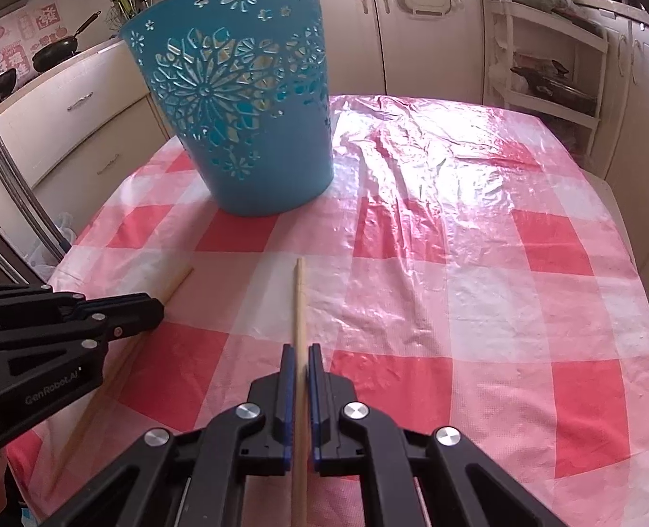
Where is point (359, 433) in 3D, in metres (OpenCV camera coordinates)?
(0.010, 0.046, 0.069)

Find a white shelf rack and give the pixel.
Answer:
[551, 59]

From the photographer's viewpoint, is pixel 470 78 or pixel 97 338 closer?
pixel 97 338

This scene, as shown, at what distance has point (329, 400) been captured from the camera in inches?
3.30

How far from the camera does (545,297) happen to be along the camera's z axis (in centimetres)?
12.8

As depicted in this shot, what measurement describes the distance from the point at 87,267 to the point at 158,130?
1.396 meters

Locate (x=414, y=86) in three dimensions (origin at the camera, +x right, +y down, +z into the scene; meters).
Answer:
(0.337, -0.651, 0.898)

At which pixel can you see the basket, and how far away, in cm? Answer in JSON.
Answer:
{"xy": [251, 107], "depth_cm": 13.8}

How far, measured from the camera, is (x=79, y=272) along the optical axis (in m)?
0.198

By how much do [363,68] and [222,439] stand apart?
114.1cm

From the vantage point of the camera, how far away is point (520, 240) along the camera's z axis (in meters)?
0.157

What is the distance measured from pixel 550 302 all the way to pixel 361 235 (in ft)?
0.395

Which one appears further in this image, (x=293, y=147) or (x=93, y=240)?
(x=93, y=240)

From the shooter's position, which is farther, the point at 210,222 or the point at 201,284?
the point at 210,222

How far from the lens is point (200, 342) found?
14.1 centimetres

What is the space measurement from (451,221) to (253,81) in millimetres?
142

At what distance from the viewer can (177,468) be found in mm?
55

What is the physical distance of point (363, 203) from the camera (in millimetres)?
196

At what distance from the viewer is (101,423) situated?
11.0 cm
